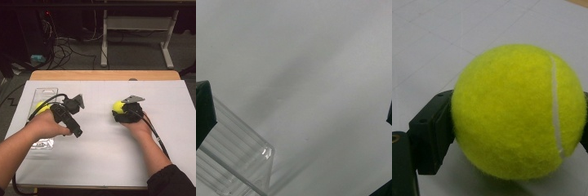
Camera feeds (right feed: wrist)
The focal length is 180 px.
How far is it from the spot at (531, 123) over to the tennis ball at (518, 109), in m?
approximately 0.006 m

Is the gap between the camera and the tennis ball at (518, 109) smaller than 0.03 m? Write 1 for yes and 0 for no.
0

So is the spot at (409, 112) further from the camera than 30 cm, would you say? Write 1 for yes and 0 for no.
0

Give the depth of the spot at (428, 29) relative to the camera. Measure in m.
approximately 0.183 m

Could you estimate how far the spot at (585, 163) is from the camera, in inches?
approximately 4.3 in

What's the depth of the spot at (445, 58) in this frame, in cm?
approximately 16.1 cm

